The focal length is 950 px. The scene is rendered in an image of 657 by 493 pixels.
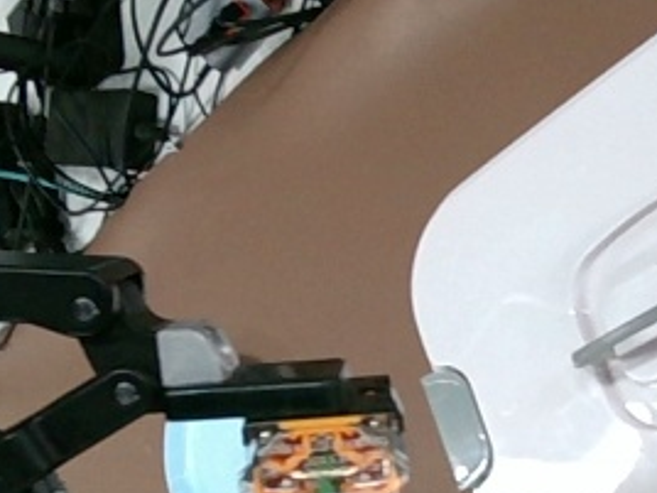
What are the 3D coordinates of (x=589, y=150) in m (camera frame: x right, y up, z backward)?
(0.122, 0.045, -0.436)

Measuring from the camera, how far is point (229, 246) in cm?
91.0

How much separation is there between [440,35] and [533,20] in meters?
0.088

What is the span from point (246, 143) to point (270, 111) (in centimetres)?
4.4

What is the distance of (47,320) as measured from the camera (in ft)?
0.703

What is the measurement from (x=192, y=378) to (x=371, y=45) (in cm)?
60.4

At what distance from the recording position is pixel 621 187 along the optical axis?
422mm

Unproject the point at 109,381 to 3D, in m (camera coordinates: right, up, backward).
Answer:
(-0.045, -0.029, -0.211)

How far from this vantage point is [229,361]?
0.209 meters

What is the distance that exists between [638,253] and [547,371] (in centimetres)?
7.4

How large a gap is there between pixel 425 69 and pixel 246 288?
27.4 centimetres

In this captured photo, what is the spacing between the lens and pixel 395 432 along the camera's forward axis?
0.194 meters

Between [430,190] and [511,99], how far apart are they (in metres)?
0.096

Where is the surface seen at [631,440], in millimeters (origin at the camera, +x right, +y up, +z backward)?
(136, -87, -409)

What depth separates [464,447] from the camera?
1.558 ft

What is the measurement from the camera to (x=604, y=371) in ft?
1.390

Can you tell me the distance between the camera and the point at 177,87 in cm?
100.7

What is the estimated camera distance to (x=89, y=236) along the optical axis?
1122 mm
